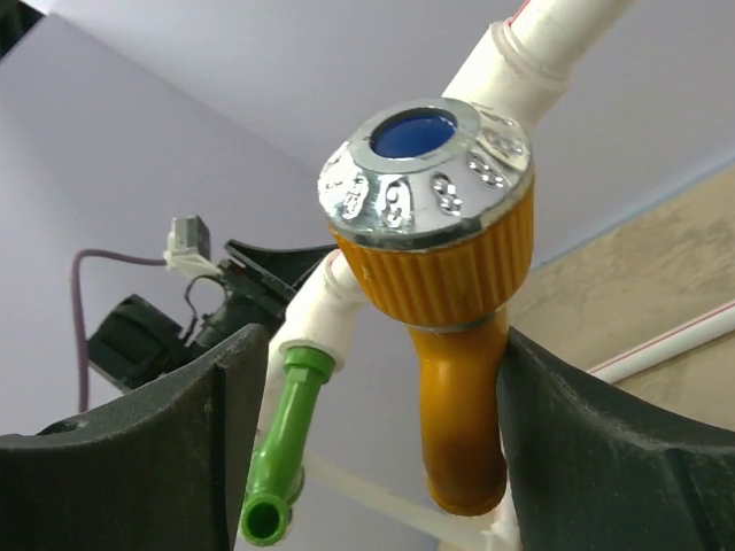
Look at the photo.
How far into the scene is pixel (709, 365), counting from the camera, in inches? 18.7 in
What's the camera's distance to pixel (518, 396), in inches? 4.5 in
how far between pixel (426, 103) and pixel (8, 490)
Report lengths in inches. 3.2 in
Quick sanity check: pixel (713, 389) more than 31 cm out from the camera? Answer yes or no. yes
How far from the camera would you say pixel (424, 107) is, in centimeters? 8.9 cm
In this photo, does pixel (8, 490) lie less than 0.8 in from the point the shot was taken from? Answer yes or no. no
